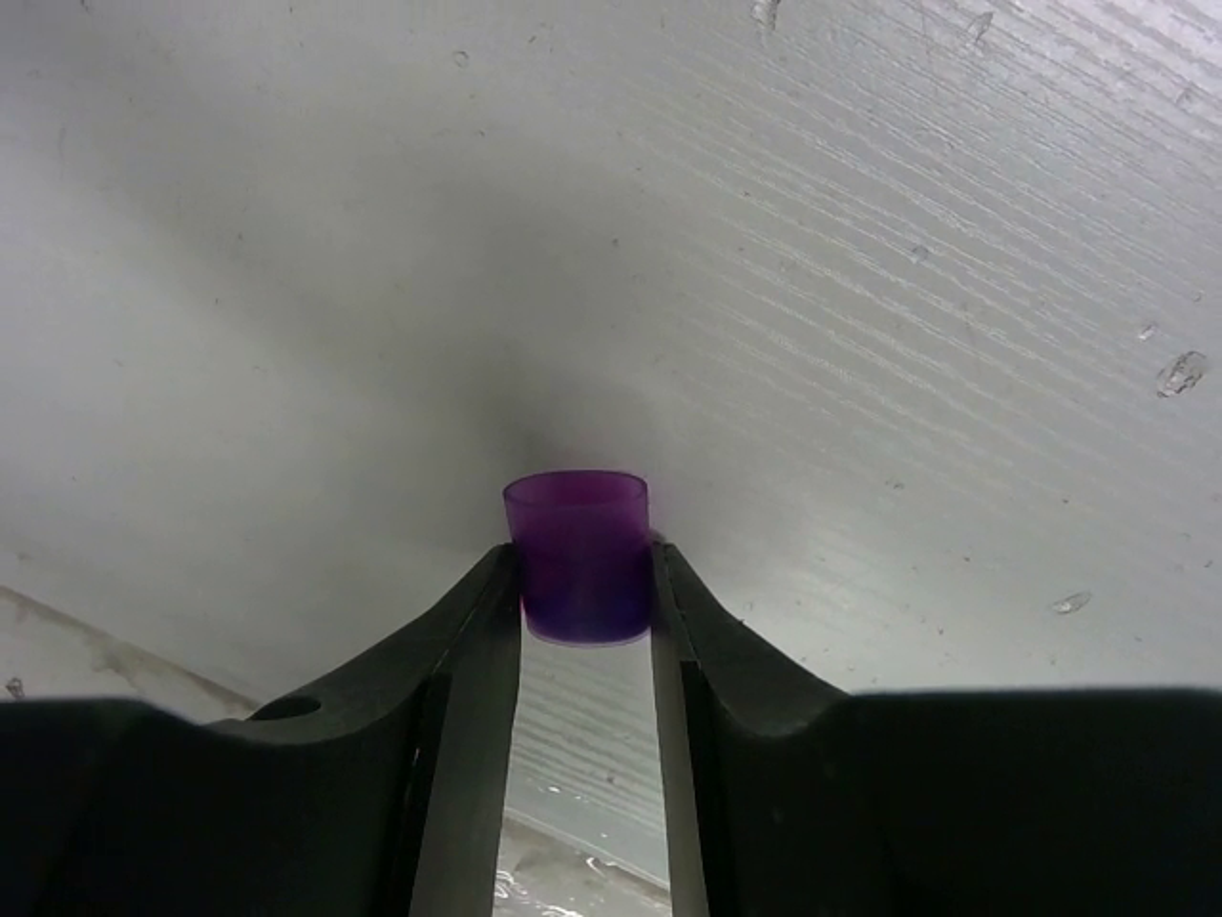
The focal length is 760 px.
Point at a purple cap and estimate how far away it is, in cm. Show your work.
Pixel: (579, 524)
Edges: (573, 469), (588, 645)
Span in the image = √((588 − 573)² + (645 − 469)²) = 177 px
True span ≈ 3.3 cm
Depth = focal length × true span / span in the image = 760 × 3.3 / 177 = 14.2 cm
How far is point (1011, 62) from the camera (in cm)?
11.1
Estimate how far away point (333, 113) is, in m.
0.13
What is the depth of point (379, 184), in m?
0.13
